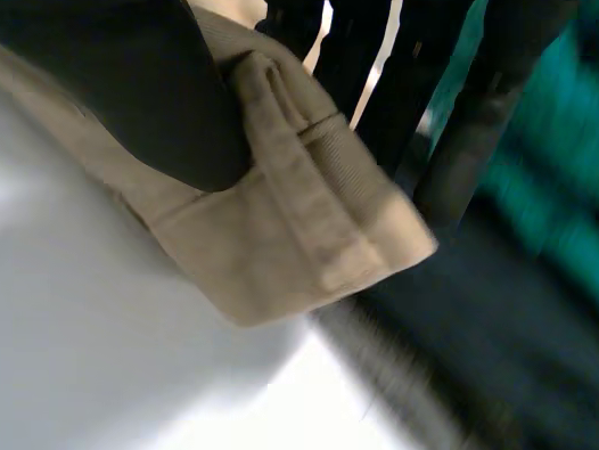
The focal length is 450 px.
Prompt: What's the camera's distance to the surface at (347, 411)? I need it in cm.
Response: 19.6 centimeters or so.

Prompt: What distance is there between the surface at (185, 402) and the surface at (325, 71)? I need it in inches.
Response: I get 4.4 inches.

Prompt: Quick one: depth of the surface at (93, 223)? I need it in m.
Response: It's 0.151 meters away.

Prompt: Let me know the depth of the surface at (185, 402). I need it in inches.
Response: It's roughly 5.6 inches from the lens.

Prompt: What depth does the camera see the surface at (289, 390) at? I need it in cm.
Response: Its depth is about 17.8 centimeters.

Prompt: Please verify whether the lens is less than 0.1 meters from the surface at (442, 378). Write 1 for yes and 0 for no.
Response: 0

